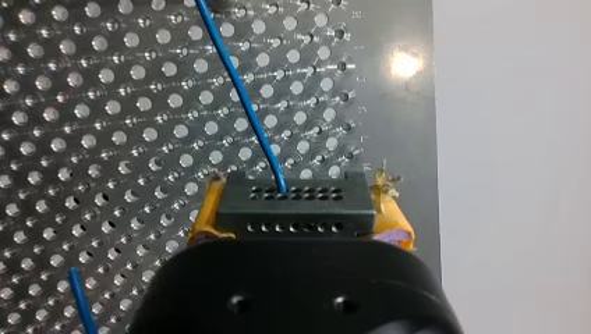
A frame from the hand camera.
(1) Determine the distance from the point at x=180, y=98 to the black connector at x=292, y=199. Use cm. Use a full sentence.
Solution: The segment joining the point at x=180, y=98 and the black connector at x=292, y=199 has a length of 17.3 cm.
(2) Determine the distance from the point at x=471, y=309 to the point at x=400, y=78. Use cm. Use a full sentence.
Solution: The segment joining the point at x=471, y=309 and the point at x=400, y=78 has a length of 19.7 cm.
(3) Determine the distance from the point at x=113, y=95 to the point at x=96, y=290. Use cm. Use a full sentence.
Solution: The segment joining the point at x=113, y=95 and the point at x=96, y=290 has a length of 13.8 cm.
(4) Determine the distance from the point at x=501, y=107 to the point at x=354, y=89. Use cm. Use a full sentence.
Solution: The segment joining the point at x=501, y=107 and the point at x=354, y=89 has a length of 11.1 cm.
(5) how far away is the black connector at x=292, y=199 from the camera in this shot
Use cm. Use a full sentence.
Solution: The camera is separated from the black connector at x=292, y=199 by 12.3 cm.
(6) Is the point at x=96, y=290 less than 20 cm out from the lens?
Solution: no
